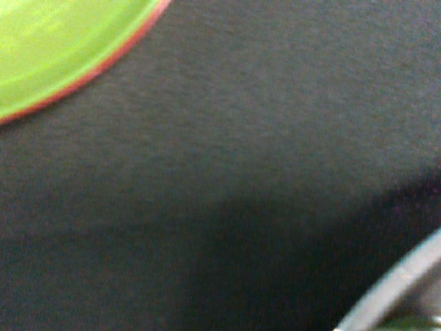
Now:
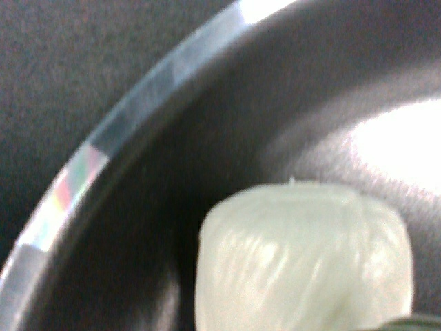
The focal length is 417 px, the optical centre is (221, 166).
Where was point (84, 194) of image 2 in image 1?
out of view
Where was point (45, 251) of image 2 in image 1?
out of view
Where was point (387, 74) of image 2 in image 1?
out of view
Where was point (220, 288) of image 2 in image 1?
out of view
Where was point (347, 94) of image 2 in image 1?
out of view
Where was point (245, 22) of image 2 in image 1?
out of view
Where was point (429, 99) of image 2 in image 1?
out of view
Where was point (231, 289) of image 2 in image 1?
out of view
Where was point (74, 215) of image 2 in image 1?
out of view
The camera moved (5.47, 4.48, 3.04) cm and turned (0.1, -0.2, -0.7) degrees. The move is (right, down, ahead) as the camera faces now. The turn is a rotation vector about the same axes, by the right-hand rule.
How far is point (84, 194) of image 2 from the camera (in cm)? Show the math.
In image 1: out of view, so can't triangulate
Depth ≈ 7.5 cm
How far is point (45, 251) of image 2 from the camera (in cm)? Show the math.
In image 1: out of view, so can't triangulate
Depth ≈ 7.5 cm
